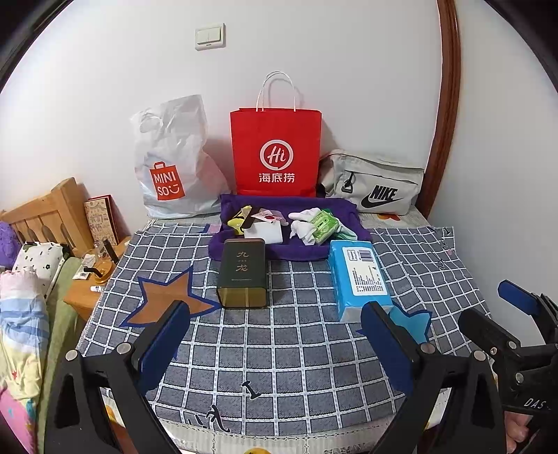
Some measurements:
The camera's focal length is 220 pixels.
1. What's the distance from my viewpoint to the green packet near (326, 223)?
about 48.3 centimeters
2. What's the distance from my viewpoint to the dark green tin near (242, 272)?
about 34.2 centimeters
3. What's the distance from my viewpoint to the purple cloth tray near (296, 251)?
about 43.2 centimeters
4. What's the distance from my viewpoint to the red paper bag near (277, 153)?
about 51.8 centimeters
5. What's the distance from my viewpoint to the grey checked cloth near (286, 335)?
about 32.2 centimeters
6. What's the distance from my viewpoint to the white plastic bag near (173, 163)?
about 43.2 centimeters
